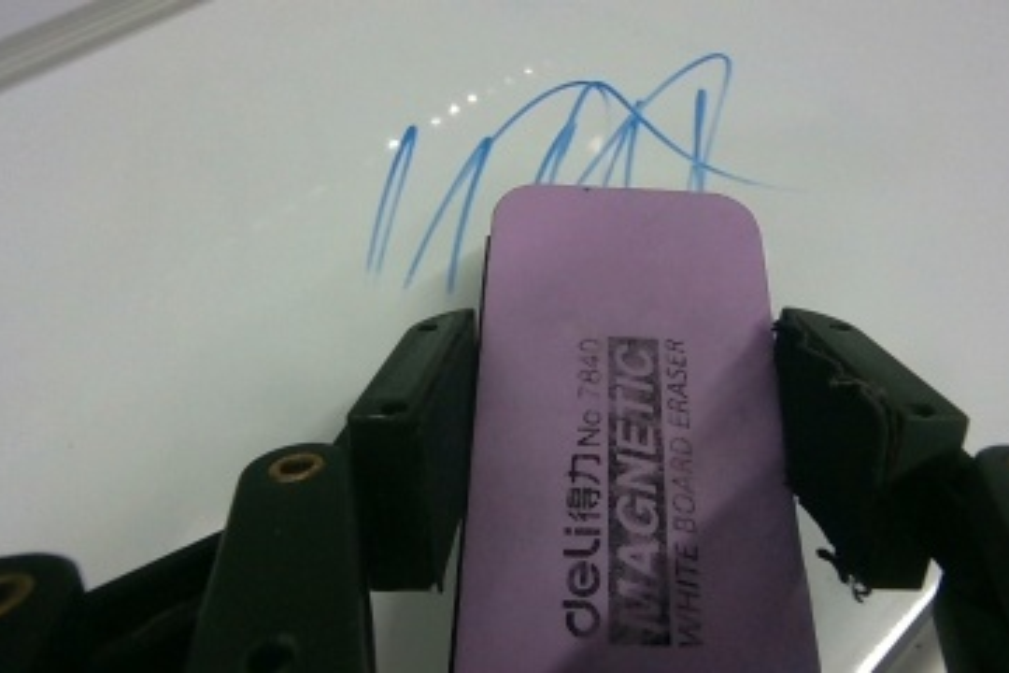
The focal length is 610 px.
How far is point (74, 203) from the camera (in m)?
0.14
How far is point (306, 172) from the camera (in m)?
0.15
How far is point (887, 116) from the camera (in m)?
0.17
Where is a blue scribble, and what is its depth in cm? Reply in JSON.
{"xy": [612, 161], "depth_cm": 15.5}
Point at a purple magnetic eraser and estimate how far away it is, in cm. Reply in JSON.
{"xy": [632, 567], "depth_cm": 7.6}
